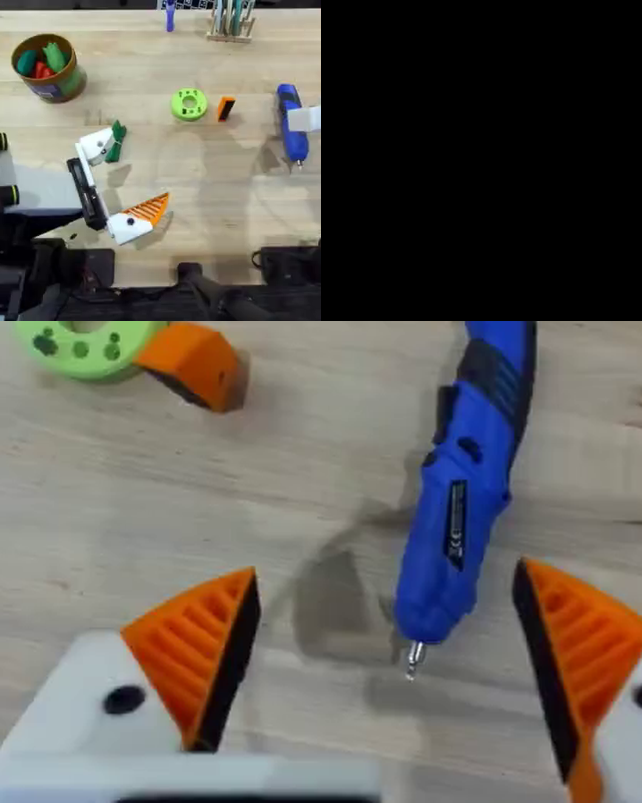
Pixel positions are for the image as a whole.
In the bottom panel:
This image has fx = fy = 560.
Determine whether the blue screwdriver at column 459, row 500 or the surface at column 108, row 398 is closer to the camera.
The blue screwdriver at column 459, row 500.
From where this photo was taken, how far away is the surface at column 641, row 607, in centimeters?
34.5 cm.
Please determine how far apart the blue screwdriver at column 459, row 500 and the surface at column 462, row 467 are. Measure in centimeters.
1.9 cm.
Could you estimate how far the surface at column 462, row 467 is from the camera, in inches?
12.2 in.
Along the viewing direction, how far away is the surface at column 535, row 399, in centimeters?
34.5 cm.
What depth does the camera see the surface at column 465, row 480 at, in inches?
12.2 in.
